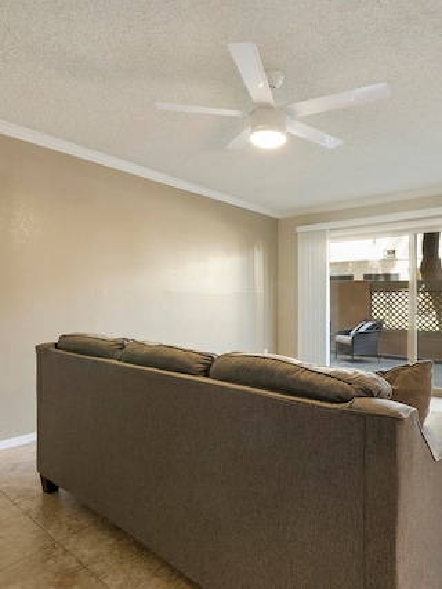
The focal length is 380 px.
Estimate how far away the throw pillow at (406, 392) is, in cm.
129.3
